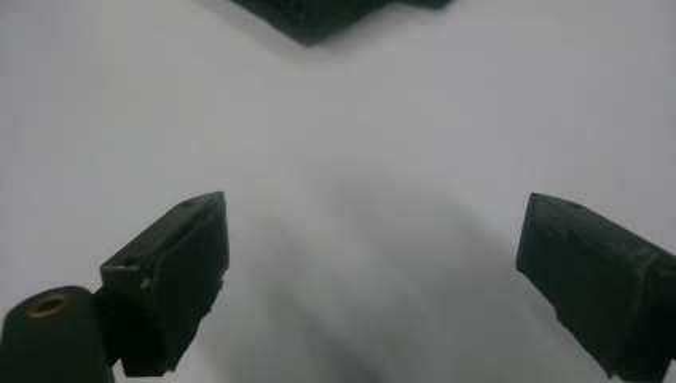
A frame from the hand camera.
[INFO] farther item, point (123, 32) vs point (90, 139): point (123, 32)
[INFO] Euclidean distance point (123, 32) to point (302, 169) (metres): 0.163
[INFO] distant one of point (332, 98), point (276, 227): point (332, 98)
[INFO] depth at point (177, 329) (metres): 0.067
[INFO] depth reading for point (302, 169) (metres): 0.162
